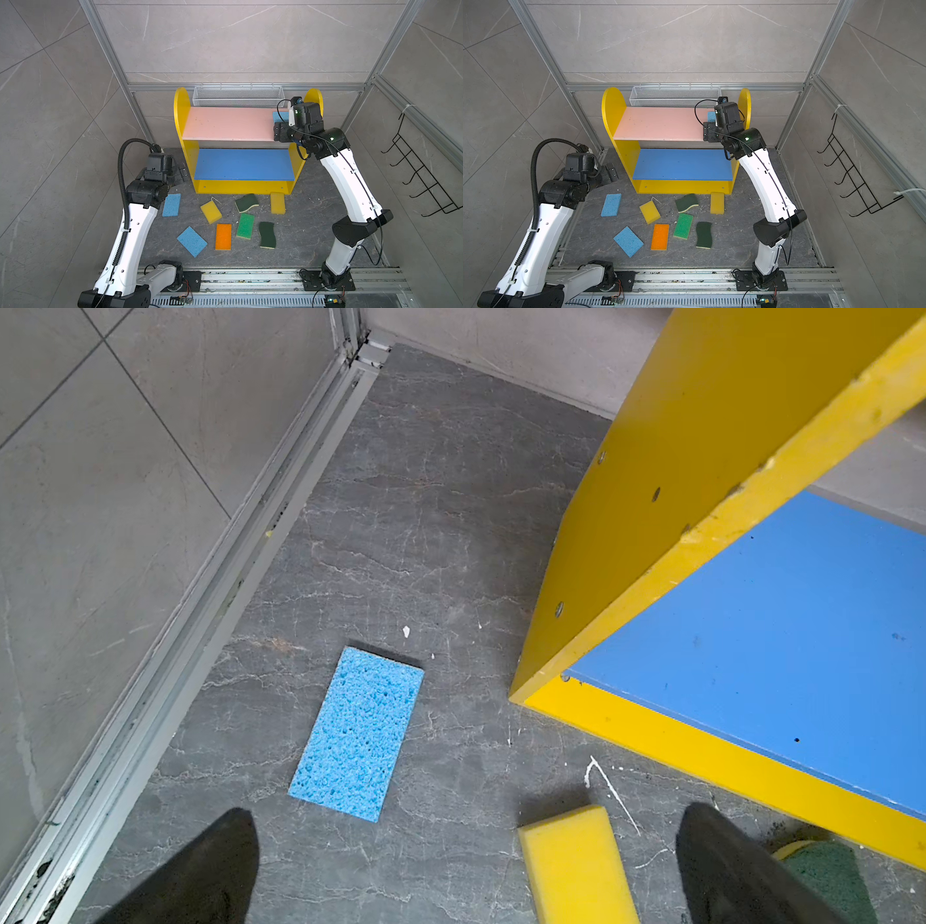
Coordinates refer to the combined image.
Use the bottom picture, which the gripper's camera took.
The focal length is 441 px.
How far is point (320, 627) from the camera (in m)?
0.418
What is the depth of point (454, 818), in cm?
36.9
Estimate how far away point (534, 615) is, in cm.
44.1
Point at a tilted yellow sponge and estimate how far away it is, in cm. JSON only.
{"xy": [581, 892], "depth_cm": 33.2}
